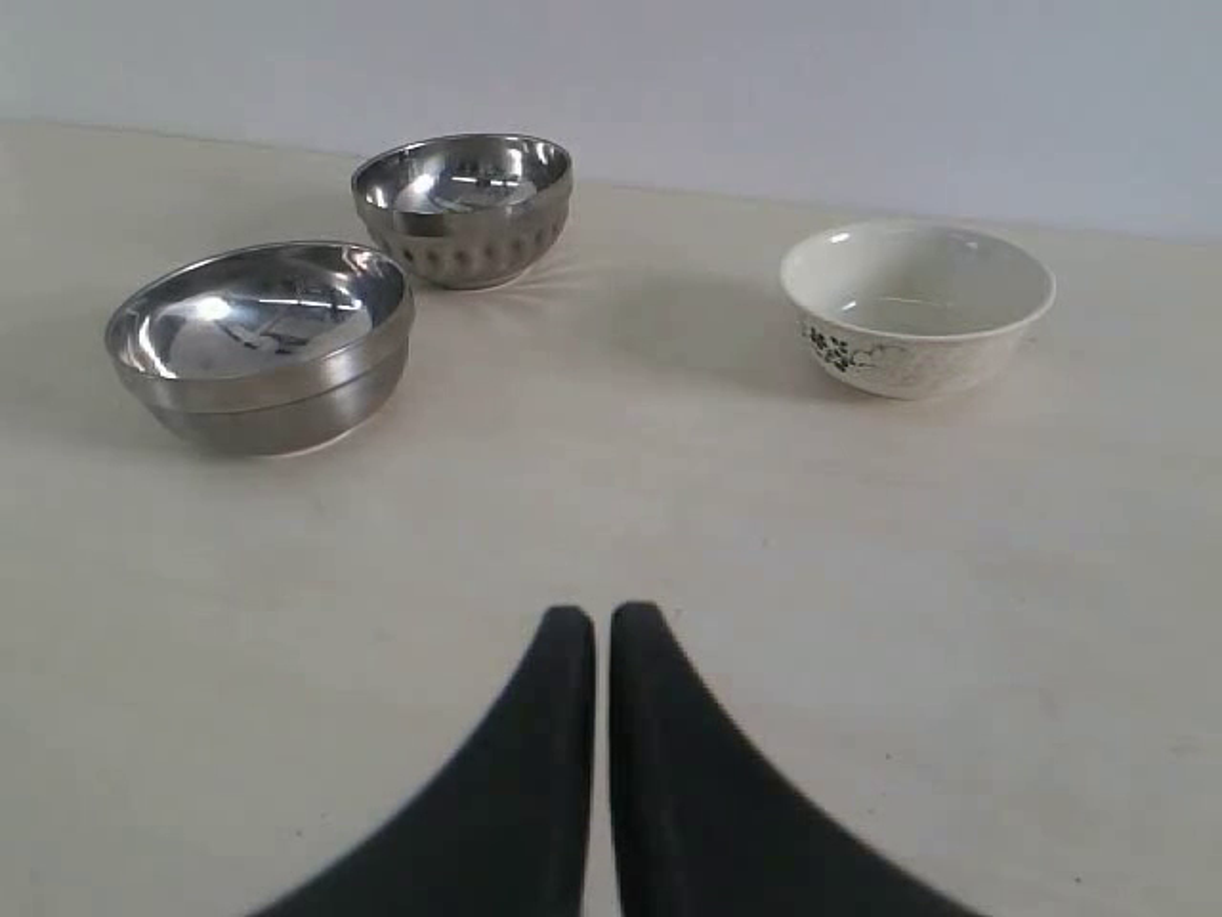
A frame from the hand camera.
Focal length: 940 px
estimated width of the white bowl at <919, 310>: 4.4 in
width of the plain steel bowl at <264, 348>: 4.9 in
the plain steel bowl at <264, 348> distance from the white bowl at <919, 310>: 13.6 in
